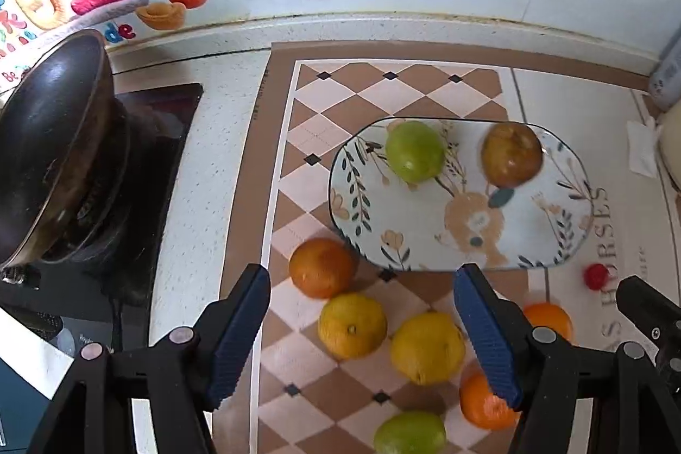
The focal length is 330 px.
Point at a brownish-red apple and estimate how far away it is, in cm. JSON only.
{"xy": [511, 153], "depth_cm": 28.2}
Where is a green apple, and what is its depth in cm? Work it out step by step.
Pixel: (414, 151)
Endpoints: (405, 120), (426, 181)
Size in the image = √((426 - 405)² + (181 - 120)²) = 65 px
True size ≈ 6.0 cm
Depth = focal length × true size / size in the image = 330 × 6.0 / 65 = 30.5 cm
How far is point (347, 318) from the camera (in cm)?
24.2
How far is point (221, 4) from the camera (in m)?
0.370
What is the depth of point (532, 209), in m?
0.315
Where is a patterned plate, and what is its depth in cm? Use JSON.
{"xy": [548, 240], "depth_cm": 29.7}
